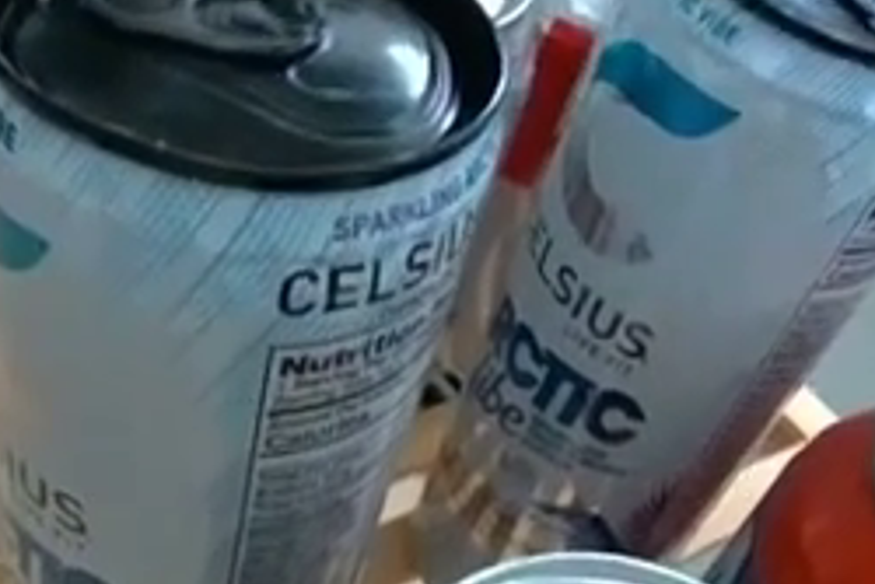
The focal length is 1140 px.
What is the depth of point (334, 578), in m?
0.161
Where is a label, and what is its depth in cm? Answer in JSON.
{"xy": [754, 162], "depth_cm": 15.4}
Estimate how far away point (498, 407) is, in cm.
21.4
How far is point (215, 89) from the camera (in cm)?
10.8
